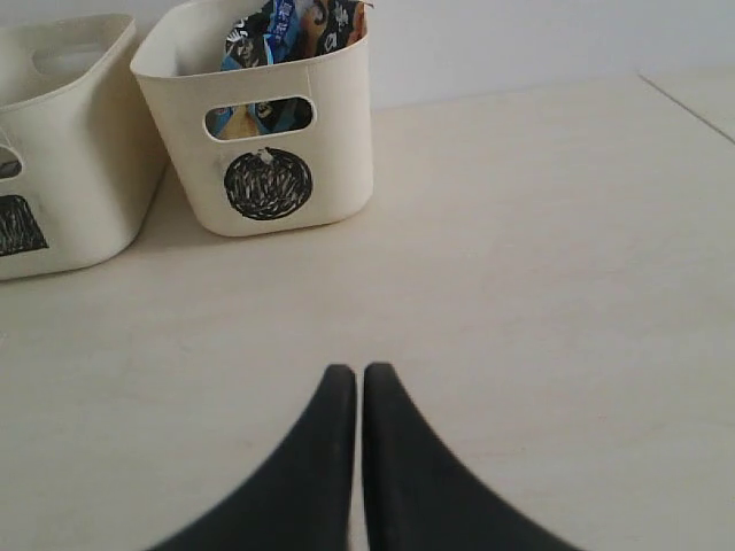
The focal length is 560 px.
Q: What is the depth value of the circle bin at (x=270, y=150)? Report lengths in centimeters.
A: 42.5
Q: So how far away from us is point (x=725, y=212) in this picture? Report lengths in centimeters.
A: 43.3
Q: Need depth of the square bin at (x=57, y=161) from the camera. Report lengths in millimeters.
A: 408
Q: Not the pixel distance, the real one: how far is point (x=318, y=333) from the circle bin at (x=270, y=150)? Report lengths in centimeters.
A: 14.4
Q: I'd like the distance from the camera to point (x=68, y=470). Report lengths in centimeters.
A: 31.9
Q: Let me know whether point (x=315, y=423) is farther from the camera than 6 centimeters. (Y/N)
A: Y
